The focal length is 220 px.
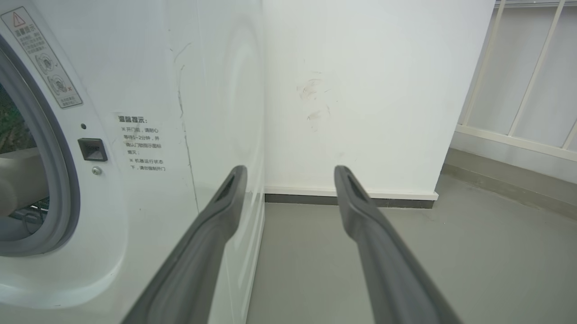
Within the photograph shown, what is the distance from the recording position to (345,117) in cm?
81.3

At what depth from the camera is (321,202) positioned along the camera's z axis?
3.122ft

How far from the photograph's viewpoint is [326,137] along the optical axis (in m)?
0.851

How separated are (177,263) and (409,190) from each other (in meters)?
1.017

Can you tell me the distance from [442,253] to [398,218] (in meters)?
0.188

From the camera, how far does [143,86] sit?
0.159 metres

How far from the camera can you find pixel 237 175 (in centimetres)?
10.4

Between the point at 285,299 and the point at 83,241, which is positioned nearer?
the point at 83,241

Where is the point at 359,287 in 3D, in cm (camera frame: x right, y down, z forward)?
(20.2, 35.1, 60.4)

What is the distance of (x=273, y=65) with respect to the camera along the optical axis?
761mm

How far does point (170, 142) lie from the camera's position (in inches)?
6.98

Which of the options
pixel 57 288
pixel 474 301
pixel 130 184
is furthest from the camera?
pixel 474 301

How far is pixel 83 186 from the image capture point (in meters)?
0.227

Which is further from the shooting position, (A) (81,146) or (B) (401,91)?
(B) (401,91)

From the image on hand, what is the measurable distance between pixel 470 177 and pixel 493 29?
2.482 ft

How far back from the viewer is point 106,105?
6.50 inches

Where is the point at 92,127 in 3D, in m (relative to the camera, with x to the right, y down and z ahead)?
(-0.175, -0.030, 0.196)

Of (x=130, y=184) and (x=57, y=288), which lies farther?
(x=57, y=288)

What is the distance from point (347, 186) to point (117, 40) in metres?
0.176

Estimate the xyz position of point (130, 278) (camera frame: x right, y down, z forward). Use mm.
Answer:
(-183, 138, 254)

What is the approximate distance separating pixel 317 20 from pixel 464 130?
112.6 cm

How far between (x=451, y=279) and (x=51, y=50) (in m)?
0.926

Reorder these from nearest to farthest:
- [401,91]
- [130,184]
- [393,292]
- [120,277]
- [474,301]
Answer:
[393,292] → [130,184] → [120,277] → [474,301] → [401,91]
